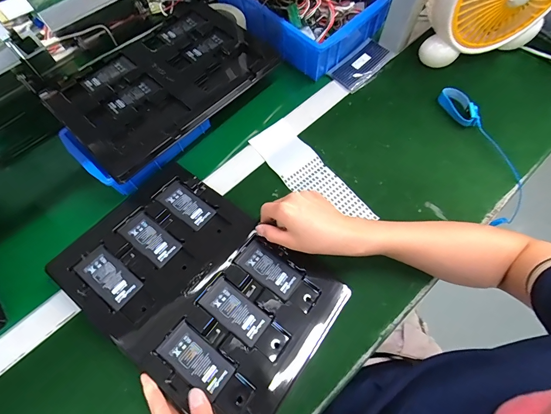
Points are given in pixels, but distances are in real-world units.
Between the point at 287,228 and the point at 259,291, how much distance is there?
3.69 inches

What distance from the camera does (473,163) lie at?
1.655 feet

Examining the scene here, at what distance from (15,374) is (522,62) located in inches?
36.54

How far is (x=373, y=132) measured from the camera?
52.2cm

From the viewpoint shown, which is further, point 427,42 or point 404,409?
point 427,42

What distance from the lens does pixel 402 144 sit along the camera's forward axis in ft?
1.72

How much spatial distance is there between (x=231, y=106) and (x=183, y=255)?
25.8 centimetres

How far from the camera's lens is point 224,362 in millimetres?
377

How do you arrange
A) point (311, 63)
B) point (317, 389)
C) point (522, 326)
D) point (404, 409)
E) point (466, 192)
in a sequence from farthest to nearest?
point (522, 326) → point (311, 63) → point (466, 192) → point (317, 389) → point (404, 409)

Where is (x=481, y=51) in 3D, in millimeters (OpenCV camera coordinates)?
(361, -274, 551)

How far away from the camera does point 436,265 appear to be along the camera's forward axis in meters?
0.41

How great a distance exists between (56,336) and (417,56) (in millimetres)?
714

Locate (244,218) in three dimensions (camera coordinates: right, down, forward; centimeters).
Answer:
(-4.7, 1.6, 47.3)

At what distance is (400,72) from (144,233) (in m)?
0.50

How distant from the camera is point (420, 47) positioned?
0.55 metres

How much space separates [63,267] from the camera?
409mm

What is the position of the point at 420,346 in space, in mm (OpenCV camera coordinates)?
(240, 231, 542)

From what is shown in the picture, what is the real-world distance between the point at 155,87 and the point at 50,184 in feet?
1.03

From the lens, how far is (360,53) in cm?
57.3

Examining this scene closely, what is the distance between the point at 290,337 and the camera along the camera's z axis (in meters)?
0.39

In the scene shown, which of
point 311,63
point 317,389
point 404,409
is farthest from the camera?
point 311,63

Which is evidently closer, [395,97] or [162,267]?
[162,267]

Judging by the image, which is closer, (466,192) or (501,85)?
(466,192)
